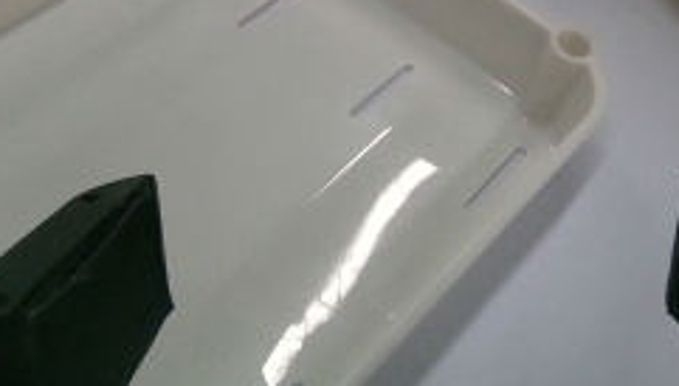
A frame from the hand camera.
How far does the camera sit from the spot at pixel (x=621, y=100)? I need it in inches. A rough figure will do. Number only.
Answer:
10
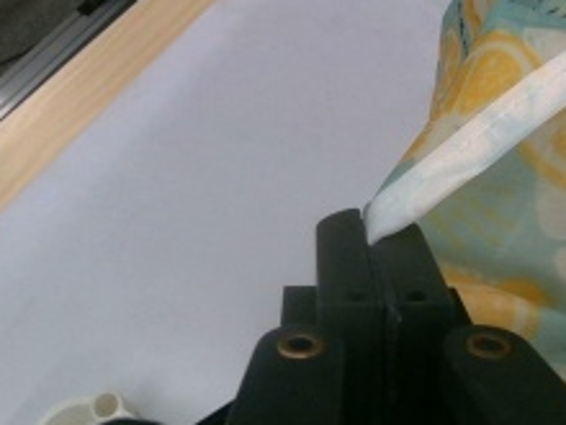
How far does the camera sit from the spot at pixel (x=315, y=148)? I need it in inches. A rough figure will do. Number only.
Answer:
16
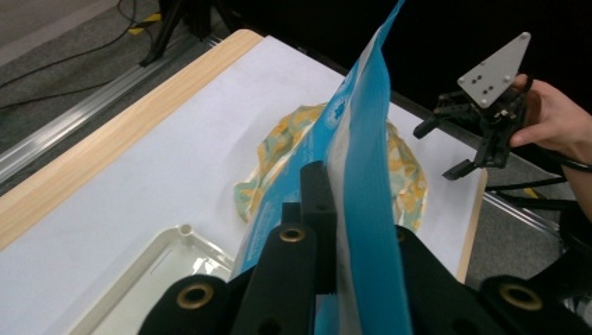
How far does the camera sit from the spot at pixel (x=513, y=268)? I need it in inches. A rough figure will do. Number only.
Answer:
50
